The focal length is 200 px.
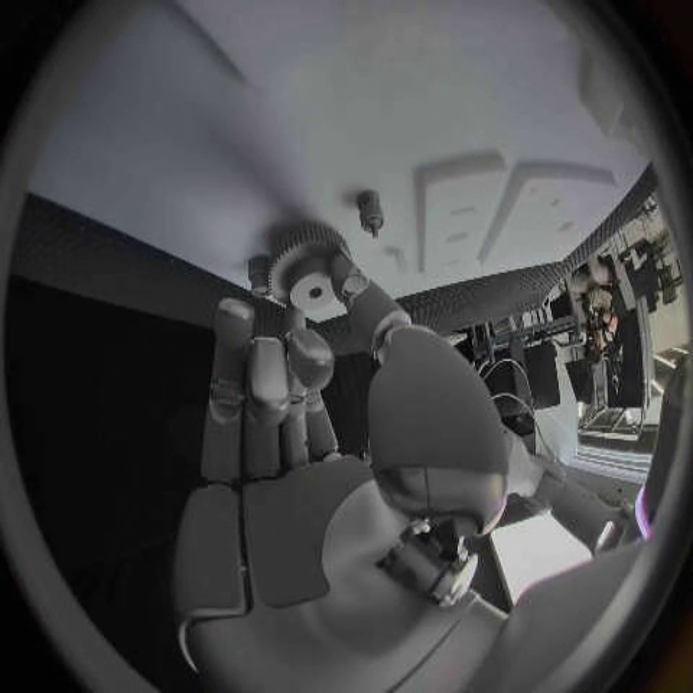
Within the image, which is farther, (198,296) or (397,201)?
(198,296)

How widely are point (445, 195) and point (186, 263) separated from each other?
0.605ft

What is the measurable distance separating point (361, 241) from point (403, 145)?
71mm

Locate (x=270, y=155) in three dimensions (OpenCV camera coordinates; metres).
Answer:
(-0.031, -0.068, 0.067)

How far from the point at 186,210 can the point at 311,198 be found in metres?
0.07

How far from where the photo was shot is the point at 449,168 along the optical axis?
76mm

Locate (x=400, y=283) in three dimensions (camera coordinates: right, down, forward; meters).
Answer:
(0.069, -0.057, 0.213)

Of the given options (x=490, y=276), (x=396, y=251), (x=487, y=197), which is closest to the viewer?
(x=487, y=197)

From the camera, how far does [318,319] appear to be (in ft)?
0.97

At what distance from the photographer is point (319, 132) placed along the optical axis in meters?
0.06

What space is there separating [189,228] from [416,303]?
0.30 m

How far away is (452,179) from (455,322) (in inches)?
17.60

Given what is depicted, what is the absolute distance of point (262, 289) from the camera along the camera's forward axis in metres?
0.14

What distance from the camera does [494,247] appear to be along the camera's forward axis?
5.53 inches

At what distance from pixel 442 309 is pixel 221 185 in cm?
36.2

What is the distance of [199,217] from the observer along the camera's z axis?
0.09 meters

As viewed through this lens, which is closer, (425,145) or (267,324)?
(425,145)

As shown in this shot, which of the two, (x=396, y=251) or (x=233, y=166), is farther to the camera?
(x=396, y=251)

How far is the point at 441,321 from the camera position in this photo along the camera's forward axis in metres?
0.42

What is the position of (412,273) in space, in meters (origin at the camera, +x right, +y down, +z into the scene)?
(0.076, -0.061, 0.193)

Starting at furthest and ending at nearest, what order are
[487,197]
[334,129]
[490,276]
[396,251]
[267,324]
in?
[267,324] > [490,276] > [396,251] > [487,197] > [334,129]

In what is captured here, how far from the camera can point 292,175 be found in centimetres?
8.0

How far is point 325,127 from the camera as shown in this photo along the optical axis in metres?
0.06
